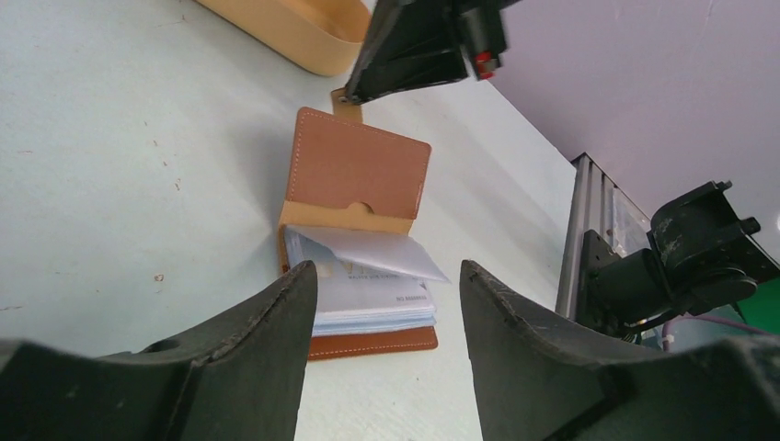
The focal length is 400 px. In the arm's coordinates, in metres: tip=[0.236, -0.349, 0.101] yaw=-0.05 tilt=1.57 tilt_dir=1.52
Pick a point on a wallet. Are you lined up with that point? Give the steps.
Wallet: at (359, 165)
Spot straight below the gripper: (291, 350)
Error right in the image ≈ 0.010 m
Error up in the image ≈ 0.112 m
Image right, in the arm's axes = (cos(yaw), sin(yaw)) = (cos(-0.05), sin(-0.05)) = (0.999, -0.050)
Image up, in the arm's axes = (-sin(yaw), cos(yaw)) = (0.050, 0.999)
Move = error right · image right + error up · image up = 0.010 · (0.999, -0.050) + 0.112 · (0.050, 0.999) = (0.016, 0.111) m
Goal = tip + move = (0.236, -0.349) + (0.016, 0.111) = (0.252, -0.238) m
Distance to move = √(0.016² + 0.111²) = 0.112 m
Lined up (within 0.02 m)? 0.112 ≥ 0.02, so no
